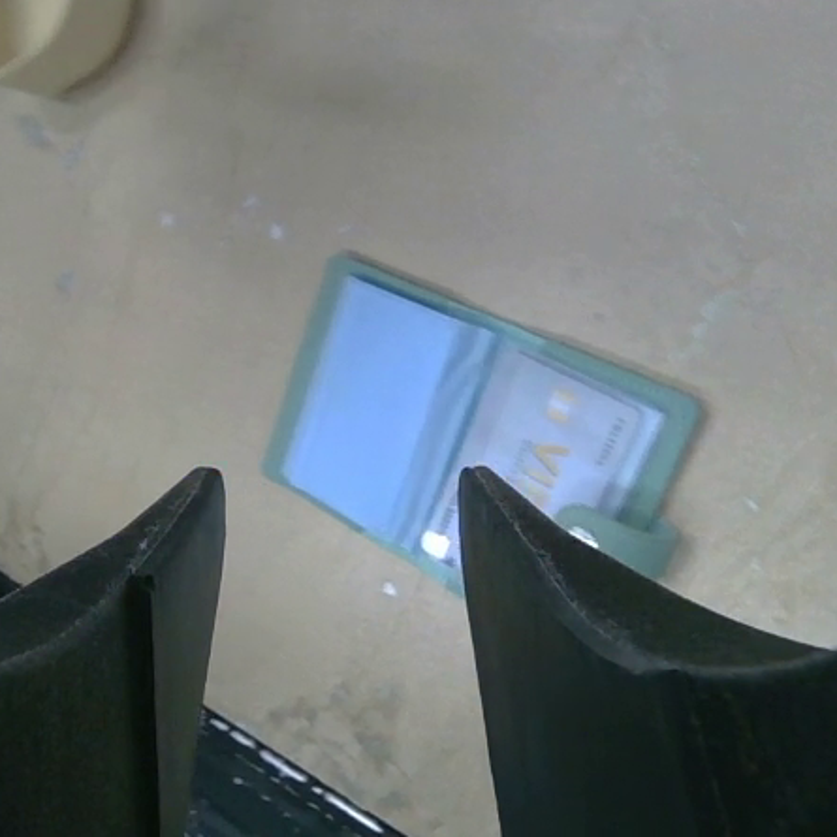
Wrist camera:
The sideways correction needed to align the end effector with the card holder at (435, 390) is 3.5 centimeters to the right.
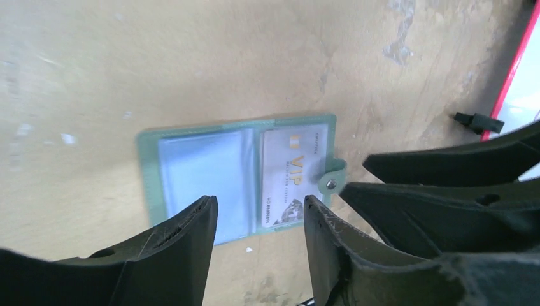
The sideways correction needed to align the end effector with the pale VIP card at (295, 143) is 2.5 centimeters to the right.
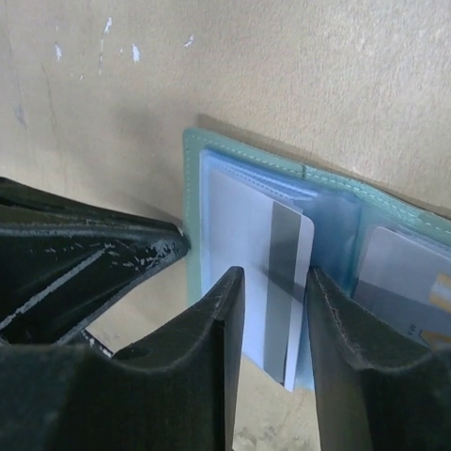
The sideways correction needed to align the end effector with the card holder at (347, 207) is 2.4 centimeters to the right.
